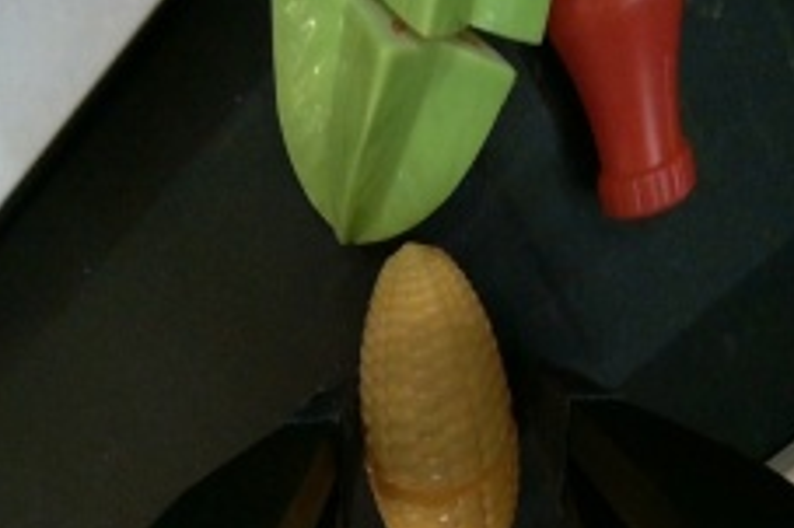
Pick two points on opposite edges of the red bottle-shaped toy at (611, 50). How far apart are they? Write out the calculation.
Actual size ≈ 2.5 cm
Edges: (558, 52), (677, 48)
Size in pixels = sqrt((677 - 558)^2 + (52 - 48)^2) = 119 px
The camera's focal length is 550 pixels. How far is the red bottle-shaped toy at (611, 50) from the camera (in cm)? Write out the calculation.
Depth = focal length * actual size / size in pixels = 550 * 2.5 / 119 = 11.6 cm
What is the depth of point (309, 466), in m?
0.099
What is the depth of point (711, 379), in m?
0.160
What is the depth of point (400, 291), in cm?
13.1
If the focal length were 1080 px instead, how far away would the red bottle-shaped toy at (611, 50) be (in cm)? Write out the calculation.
Depth = focal length * actual size / size in pixels = 1080 * 2.5 / 119 = 22.7 cm
